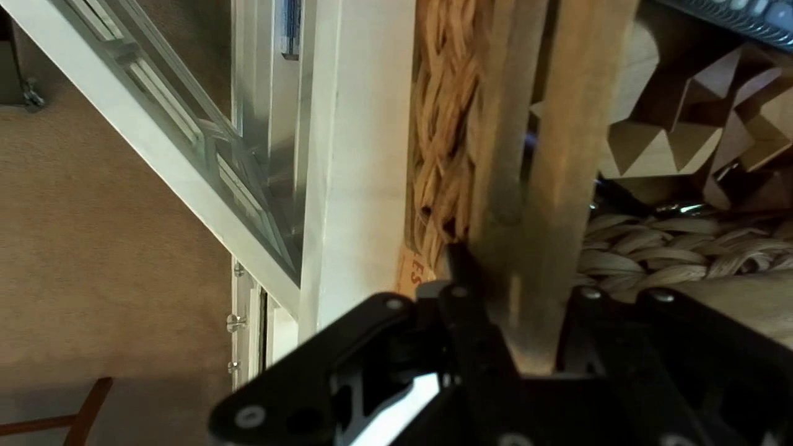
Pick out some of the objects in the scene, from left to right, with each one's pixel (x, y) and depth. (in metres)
- white metal frame: [56, 28]; 0.308 m
- wooden chair: [80, 424]; 1.239 m
- white metal frame: [363, 59]; 0.288 m
- wicker basket: [451, 51]; 0.157 m
- wicker basket: [620, 253]; 0.220 m
- wooden geometric block: [632, 149]; 0.217 m
- wooden geometric block: [735, 140]; 0.234 m
- wooden geometric block: [770, 142]; 0.243 m

